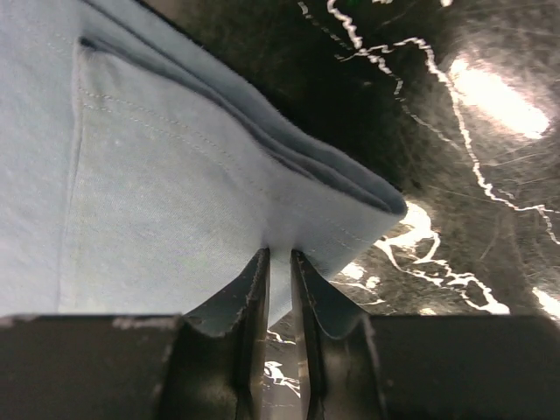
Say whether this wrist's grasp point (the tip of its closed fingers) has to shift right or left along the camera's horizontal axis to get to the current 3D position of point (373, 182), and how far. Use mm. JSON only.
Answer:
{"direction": "right", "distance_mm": 33}

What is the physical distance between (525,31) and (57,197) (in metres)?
0.199

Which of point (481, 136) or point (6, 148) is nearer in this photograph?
point (481, 136)

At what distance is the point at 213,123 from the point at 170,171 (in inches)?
1.29

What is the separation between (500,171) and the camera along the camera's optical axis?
10.6 centimetres

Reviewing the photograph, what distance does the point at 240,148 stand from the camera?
4.91 inches

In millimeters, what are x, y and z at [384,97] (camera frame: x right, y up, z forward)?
(30, 35, 102)

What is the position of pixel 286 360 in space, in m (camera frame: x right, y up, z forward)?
(0.002, -0.090, 0.209)

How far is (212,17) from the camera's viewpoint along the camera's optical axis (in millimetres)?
102

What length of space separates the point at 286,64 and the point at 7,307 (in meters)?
0.304

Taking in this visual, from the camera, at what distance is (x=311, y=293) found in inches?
3.75

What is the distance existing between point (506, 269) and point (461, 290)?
19 mm

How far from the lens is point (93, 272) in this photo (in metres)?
0.206

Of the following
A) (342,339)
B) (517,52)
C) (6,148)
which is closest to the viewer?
(342,339)

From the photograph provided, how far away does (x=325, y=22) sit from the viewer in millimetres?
95

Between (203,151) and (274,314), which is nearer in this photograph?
(203,151)

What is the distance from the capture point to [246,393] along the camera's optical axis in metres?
0.067

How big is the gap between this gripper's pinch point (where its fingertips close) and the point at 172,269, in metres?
0.067

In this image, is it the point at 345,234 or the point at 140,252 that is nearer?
the point at 345,234

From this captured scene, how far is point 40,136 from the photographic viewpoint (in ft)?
0.493

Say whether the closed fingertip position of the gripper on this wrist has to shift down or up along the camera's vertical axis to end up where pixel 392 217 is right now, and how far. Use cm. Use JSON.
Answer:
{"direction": "up", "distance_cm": 1.8}

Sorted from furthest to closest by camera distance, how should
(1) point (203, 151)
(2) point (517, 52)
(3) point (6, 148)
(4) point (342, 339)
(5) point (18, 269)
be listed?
(5) point (18, 269) > (3) point (6, 148) > (1) point (203, 151) > (2) point (517, 52) > (4) point (342, 339)

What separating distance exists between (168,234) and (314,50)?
0.109 meters

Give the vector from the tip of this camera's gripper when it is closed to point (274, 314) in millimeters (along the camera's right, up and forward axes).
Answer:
(-3, -34, 31)

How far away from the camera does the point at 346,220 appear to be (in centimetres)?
13.1

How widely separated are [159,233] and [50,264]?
104mm

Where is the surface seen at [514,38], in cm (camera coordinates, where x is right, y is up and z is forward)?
(5.8, 4.4, 8.5)
